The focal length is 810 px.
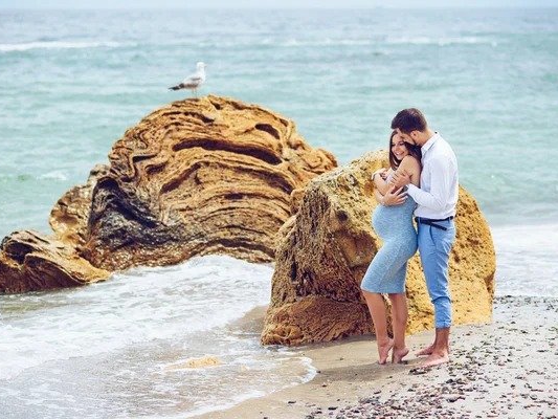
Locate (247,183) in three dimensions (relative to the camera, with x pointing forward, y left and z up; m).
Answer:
(10.64, 0.41, 0.34)

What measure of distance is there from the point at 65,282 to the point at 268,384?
435cm

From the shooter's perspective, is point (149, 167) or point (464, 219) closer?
point (464, 219)

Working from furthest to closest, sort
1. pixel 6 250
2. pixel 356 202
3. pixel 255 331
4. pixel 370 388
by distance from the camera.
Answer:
1. pixel 6 250
2. pixel 255 331
3. pixel 356 202
4. pixel 370 388

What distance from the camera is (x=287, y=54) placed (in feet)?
153

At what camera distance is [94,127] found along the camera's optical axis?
72.3 ft

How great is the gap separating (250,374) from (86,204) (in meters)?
5.94

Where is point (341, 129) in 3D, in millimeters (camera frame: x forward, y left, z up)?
(22002, -1703, 2171)

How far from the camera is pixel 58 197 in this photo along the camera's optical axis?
15382 mm

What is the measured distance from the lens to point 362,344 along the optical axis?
656 cm

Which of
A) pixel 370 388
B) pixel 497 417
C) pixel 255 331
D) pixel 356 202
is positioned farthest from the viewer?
pixel 255 331

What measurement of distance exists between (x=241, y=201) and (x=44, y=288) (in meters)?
2.73

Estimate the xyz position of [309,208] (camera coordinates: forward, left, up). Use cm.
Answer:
(678, -25, 0)

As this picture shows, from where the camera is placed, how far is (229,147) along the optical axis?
10.7m

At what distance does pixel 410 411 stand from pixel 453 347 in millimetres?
1293

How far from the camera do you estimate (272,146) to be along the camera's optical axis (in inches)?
427

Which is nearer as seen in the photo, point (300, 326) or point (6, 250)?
point (300, 326)

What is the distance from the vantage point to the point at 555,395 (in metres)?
4.75

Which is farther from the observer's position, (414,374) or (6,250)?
(6,250)

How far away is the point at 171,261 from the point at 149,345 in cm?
307

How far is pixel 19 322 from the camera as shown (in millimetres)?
8022

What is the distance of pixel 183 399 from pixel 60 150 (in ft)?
49.4

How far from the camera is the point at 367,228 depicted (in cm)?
634
